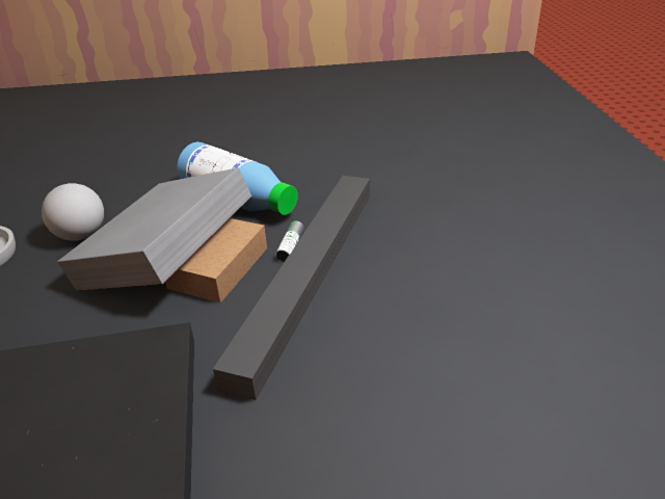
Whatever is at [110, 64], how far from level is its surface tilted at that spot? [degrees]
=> 90 degrees.
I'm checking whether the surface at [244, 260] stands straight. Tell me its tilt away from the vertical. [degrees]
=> 0 degrees.
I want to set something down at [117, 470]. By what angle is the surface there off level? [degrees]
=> 0 degrees.
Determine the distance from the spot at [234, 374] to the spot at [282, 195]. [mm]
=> 222 mm.
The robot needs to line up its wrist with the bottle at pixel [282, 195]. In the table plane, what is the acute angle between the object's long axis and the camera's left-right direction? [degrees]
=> 38 degrees.
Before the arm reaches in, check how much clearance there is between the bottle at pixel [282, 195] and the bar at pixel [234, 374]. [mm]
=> 30 mm.
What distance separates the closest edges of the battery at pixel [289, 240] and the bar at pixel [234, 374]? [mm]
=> 7 mm.
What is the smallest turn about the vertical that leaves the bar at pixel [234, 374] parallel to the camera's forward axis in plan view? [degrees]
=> 21 degrees.
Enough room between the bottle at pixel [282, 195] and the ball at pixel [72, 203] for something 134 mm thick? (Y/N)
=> N.
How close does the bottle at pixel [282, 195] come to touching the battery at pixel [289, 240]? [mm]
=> 15 mm.
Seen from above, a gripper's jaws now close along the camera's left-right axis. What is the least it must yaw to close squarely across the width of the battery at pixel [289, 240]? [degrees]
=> 14 degrees.
